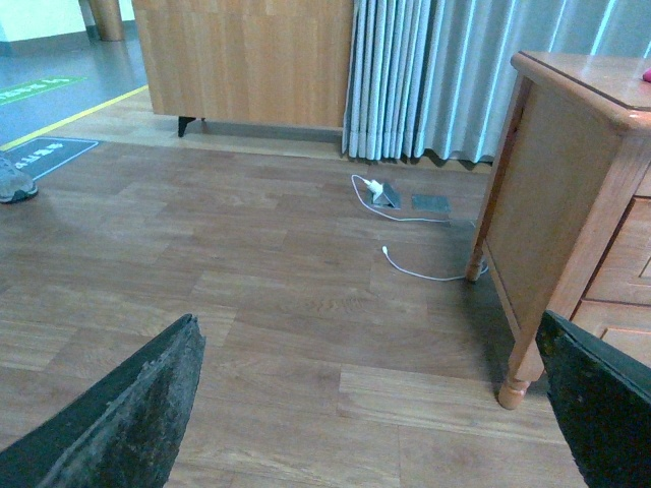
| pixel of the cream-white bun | not visible |
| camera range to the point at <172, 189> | 141 cm |
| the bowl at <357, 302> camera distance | not in view |
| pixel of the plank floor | <254, 275> |
